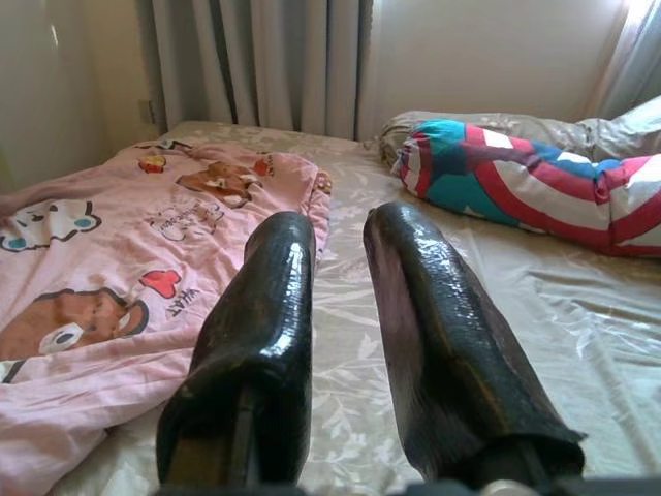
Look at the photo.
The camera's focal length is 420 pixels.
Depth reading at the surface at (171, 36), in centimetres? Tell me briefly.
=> Maybe 127.6 cm.
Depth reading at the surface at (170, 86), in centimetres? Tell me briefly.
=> Maybe 135.7 cm.
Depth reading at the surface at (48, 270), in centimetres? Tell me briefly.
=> Maybe 64.7 cm.
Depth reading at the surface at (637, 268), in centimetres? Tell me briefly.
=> Maybe 82.4 cm.
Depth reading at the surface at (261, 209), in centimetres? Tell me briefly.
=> Maybe 88.6 cm.
